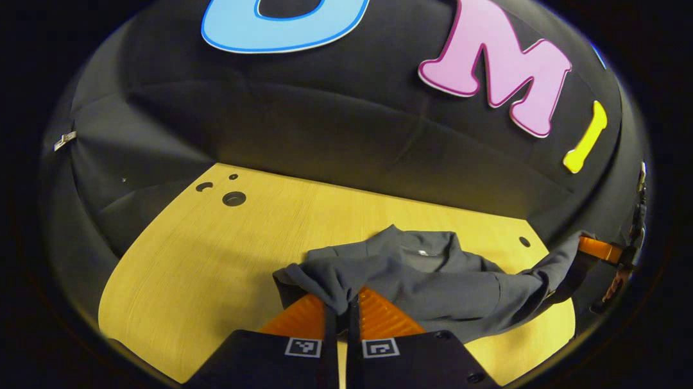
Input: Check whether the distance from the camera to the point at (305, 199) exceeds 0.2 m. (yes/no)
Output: Yes
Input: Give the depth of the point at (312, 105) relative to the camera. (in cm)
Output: Its depth is about 33 cm.
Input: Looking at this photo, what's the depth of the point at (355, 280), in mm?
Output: The point at (355, 280) sits about 136 mm away.
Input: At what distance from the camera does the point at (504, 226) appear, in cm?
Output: 50 cm, roughly.
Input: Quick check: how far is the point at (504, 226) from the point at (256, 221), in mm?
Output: 690 mm or so.
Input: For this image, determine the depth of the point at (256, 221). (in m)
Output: It's about 0.37 m away.
